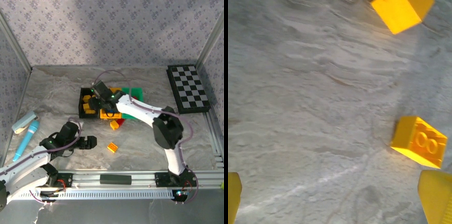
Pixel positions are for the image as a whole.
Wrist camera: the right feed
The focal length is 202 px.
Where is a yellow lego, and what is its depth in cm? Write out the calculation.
Pixel: (418, 142)
Edge pixels: (395, 126), (444, 154)
Apparent size = sqrt((444 - 395)**2 + (154 - 126)**2) = 56 px
True size ~ 5.3 cm
Distance = focal length * true size / apparent size = 202 * 5.3 / 56 = 19.1 cm
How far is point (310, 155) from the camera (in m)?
0.15
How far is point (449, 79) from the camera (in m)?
0.24
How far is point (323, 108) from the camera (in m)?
0.16
